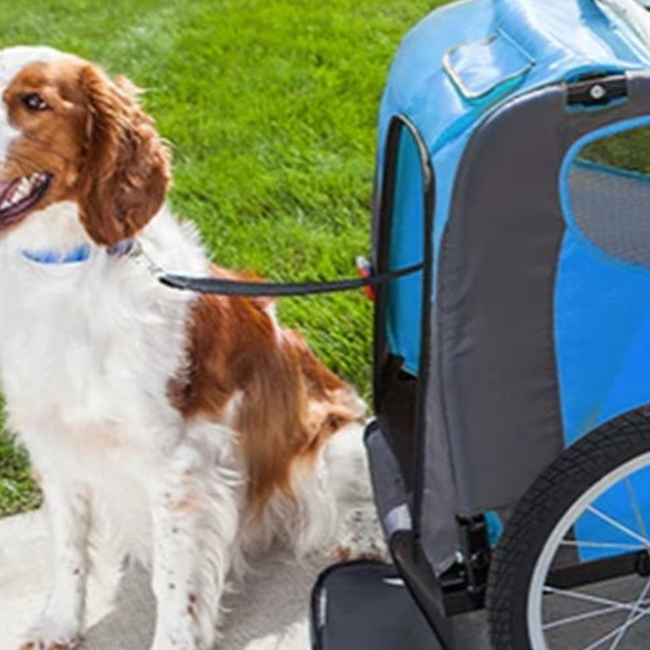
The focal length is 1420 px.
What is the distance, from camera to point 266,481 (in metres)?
3.12

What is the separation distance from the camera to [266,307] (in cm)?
307

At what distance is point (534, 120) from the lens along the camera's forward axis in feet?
7.00

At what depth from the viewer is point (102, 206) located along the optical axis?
262 centimetres

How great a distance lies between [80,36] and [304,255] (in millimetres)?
2629

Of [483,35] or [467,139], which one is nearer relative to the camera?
[467,139]

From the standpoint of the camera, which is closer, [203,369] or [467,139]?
[467,139]

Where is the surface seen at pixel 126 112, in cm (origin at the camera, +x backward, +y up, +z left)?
(-264, 39, 37)

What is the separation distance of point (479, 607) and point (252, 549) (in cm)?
83

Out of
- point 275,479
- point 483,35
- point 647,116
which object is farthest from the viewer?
point 275,479

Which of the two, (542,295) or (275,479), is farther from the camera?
(275,479)

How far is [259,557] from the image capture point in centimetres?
322

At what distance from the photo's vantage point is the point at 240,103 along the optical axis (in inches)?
220

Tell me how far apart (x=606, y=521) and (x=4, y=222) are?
119cm

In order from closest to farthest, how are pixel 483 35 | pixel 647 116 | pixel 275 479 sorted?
pixel 647 116
pixel 483 35
pixel 275 479

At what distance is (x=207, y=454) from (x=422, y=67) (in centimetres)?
88

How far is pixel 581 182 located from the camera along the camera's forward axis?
2.32m

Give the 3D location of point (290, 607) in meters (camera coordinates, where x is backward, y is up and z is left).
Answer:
(-3.04, -0.61, 0.07)

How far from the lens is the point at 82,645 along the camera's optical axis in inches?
117

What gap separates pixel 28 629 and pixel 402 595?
0.79m

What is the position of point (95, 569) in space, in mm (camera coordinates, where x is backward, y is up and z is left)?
(-3134, -544, 511)

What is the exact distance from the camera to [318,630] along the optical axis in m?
2.89

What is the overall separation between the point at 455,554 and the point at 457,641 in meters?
0.47
